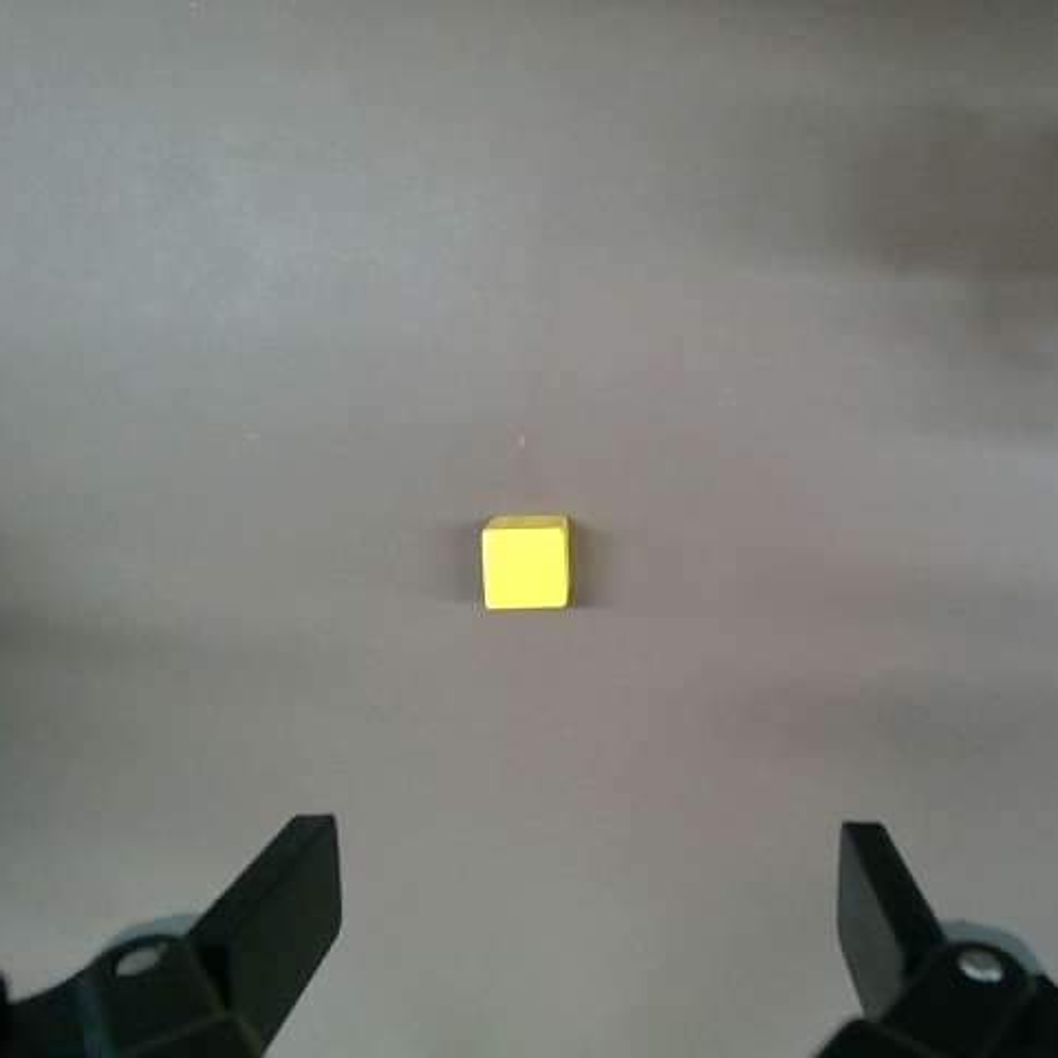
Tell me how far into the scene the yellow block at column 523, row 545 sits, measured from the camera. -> 512mm.
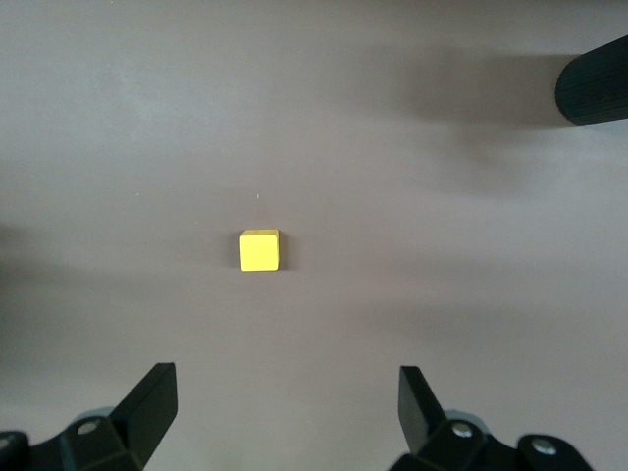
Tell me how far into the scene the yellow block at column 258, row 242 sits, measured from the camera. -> 512mm.
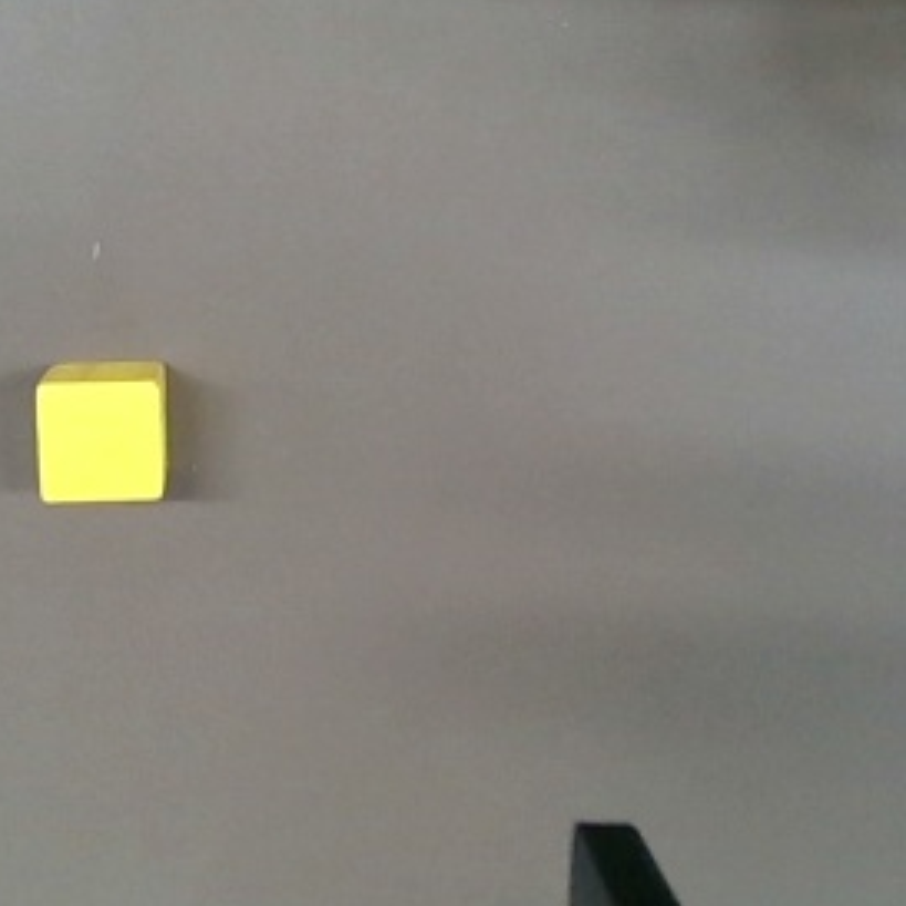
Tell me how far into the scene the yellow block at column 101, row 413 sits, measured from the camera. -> 513mm.
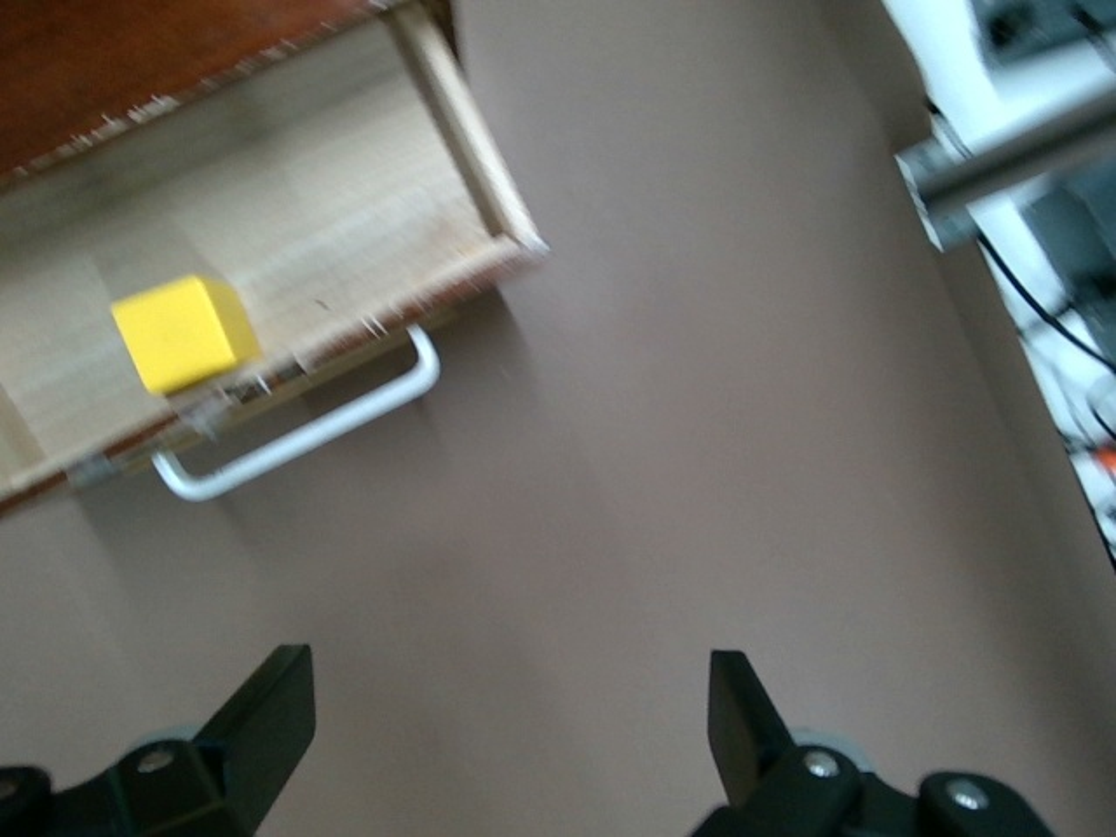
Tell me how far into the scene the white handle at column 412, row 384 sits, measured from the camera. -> 385mm.
